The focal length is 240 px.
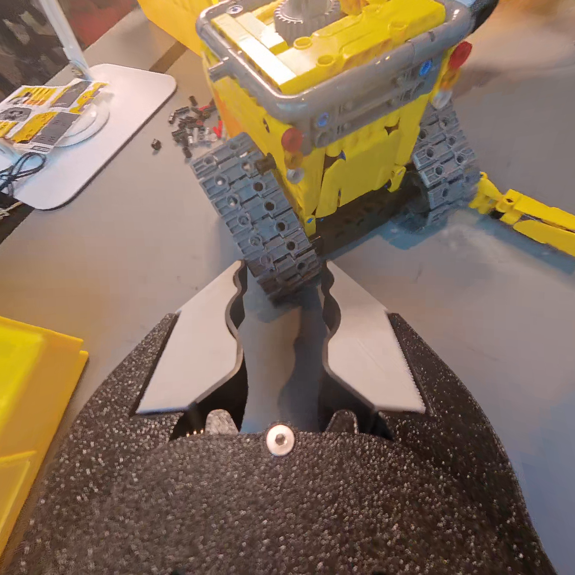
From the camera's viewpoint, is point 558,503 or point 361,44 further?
point 558,503

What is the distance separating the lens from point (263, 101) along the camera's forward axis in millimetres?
90

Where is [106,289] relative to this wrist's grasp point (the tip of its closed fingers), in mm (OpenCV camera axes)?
(-152, 16, 50)

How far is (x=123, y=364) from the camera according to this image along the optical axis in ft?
0.240

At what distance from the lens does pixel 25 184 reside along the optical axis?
0.261 m

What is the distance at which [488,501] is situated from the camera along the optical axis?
0.154 ft

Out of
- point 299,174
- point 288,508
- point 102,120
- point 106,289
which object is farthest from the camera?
point 102,120

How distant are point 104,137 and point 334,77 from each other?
0.312m

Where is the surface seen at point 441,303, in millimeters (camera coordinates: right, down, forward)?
(105, 11, 164)

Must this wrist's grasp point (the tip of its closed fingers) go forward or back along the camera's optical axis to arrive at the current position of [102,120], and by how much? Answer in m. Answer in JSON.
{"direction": "forward", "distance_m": 0.129}

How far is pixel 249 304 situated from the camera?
18.2cm

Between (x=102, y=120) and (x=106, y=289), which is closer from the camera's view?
(x=106, y=289)

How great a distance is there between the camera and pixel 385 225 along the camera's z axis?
0.192 m

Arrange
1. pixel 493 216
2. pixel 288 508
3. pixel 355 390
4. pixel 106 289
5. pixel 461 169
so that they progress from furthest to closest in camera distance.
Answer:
pixel 106 289 > pixel 493 216 > pixel 461 169 > pixel 355 390 > pixel 288 508

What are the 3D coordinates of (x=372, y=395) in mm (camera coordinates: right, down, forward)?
(23, 29, 65)

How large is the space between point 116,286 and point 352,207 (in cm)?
19.8

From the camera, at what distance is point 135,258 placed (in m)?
0.211

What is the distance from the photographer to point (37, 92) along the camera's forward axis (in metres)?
0.341

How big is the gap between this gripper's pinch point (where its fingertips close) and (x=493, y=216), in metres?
0.160

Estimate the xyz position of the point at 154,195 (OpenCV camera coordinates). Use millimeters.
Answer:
(-131, -91, 237)

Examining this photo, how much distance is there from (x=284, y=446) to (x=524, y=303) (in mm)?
189

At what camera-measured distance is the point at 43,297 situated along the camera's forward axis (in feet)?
0.679

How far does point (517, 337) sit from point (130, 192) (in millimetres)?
340

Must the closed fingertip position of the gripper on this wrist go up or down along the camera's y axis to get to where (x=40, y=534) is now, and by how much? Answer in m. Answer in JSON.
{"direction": "down", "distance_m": 0.058}

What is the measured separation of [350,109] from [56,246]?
27.8 cm

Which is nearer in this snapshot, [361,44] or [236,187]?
[361,44]

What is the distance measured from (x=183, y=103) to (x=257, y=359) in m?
0.316
